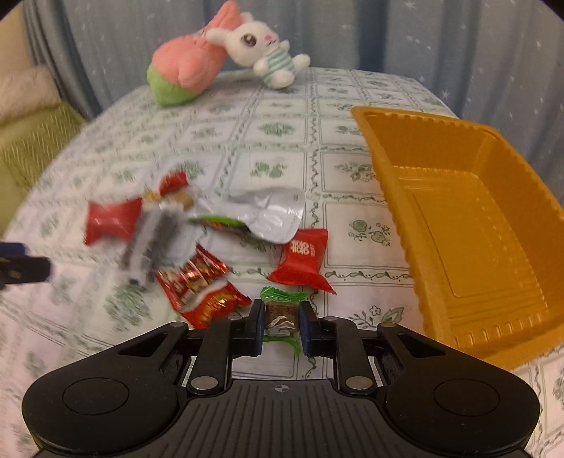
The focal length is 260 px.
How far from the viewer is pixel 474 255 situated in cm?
20.2

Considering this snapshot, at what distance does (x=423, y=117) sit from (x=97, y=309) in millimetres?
387

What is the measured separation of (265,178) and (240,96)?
0.264 m

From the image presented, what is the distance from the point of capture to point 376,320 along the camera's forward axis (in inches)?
6.91

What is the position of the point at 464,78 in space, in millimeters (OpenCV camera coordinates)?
(531, -479, 509)

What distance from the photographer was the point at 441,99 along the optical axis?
60.1cm

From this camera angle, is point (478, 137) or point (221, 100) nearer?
point (478, 137)

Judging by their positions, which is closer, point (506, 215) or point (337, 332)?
point (337, 332)

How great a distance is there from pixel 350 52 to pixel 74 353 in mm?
766

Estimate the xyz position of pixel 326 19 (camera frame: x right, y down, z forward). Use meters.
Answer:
(0.114, -0.556, 0.471)

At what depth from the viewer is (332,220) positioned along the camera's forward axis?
236 millimetres

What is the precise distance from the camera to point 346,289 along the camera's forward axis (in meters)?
0.192

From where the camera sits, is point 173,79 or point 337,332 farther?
point 173,79

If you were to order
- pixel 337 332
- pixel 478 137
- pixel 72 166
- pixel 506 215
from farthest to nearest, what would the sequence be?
pixel 72 166
pixel 478 137
pixel 506 215
pixel 337 332

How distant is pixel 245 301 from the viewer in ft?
0.584

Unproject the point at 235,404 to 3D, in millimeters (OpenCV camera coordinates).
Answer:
(-10, 35, 50)

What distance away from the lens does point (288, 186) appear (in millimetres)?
268

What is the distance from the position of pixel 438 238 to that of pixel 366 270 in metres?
0.086

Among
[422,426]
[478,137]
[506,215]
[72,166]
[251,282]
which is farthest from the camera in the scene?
[72,166]

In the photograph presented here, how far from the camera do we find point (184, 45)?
360mm

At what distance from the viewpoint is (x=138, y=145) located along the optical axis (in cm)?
35.1

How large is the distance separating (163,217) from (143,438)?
0.212 metres

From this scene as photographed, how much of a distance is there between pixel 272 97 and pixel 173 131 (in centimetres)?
18.5
